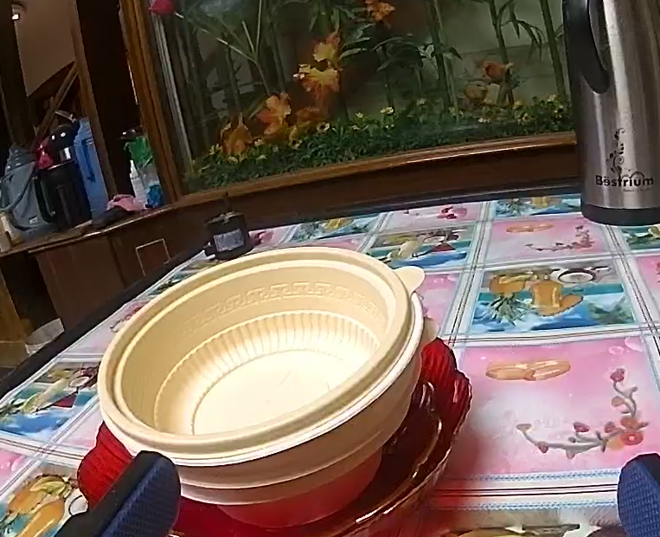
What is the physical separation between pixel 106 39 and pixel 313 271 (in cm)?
181.1

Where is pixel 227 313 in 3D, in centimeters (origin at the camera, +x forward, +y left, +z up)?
(29.2, 5.7, -2.4)

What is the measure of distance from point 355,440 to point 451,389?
79 millimetres

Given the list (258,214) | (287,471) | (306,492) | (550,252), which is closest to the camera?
(287,471)

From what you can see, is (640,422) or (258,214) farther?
(258,214)

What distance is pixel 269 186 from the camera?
1.530 metres

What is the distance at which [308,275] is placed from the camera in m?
0.288

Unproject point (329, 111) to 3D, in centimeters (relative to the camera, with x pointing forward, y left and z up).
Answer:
(150.1, 0.9, 45.4)

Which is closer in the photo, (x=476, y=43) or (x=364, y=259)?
(x=364, y=259)

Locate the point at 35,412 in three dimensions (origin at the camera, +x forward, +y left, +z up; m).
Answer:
(0.426, 0.276, -0.126)

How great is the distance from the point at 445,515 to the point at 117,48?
1951mm

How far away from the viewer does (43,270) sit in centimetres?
179.5

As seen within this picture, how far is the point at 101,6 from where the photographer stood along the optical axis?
5.388ft

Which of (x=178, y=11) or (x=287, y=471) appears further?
(x=178, y=11)

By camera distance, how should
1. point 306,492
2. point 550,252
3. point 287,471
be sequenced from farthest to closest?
point 550,252
point 306,492
point 287,471

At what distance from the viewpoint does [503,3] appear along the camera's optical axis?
49.70 inches

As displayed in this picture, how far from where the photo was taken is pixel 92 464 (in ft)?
0.808

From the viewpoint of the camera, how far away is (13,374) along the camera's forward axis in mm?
533

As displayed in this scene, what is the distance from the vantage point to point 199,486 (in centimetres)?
18.4

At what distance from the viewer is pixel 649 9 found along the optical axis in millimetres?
445

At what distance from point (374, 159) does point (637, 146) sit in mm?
969

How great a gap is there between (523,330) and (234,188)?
1319 millimetres

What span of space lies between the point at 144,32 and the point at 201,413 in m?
1.639
